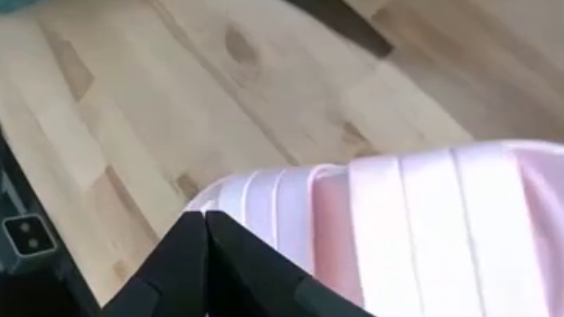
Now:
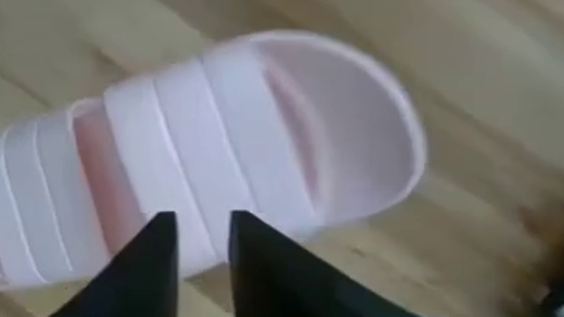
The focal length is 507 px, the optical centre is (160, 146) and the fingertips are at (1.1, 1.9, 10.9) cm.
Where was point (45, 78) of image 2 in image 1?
[295, 137]
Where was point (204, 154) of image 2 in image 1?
[436, 243]
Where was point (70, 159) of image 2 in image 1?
[303, 213]
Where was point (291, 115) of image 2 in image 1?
[546, 232]
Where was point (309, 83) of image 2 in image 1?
out of view
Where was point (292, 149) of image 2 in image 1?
[540, 267]
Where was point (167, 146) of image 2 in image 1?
[399, 226]
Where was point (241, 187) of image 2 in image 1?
[470, 283]
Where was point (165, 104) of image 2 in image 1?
[408, 187]
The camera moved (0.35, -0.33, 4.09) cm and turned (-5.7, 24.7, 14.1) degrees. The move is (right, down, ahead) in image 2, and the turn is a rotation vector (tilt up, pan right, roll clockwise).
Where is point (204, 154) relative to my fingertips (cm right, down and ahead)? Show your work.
In image 1: (436, 243)
Lens distortion: small
Without the rotation = (436, 243) rotated by (5.7, -24.7, -14.1) degrees = (202, 147)
Parallax in y = 147 - 154 = -7 px, too small to triangulate
Estimated depth ≈ 21.9 cm
Right of the camera = (x - centre x) * depth / focal length = (204 - 160) * 21.9 / 507 = 1.9 cm
Down from the camera = (y - centre y) * depth / focal length = (154 - 146) * 21.9 / 507 = 0.3 cm
Offset = (right, down, depth) - fingertips = (1.9, 0.3, 21.9) - (1.1, 1.9, 10.9) = (0.8, -1.6, 11.0) cm
Between the fingers? no
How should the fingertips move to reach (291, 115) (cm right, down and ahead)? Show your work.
In image 1: (546, 232)
Lens distortion: small, but the parallax is too slight for a reliable depth
Estimated depth ≈ 24.7 cm
Right of the camera = (x - centre x) * depth / focal length = (291 - 160) * 24.7 / 507 = 6.4 cm
Down from the camera = (y - centre y) * depth / focal length = (115 - 146) * 24.7 / 507 = -1.5 cm
Offset = (right, down, depth) - fingertips = (6.4, -1.5, 24.7) - (1.1, 1.9, 10.9) = (5.3, -3.4, 13.8) cm
Between the fingers? no
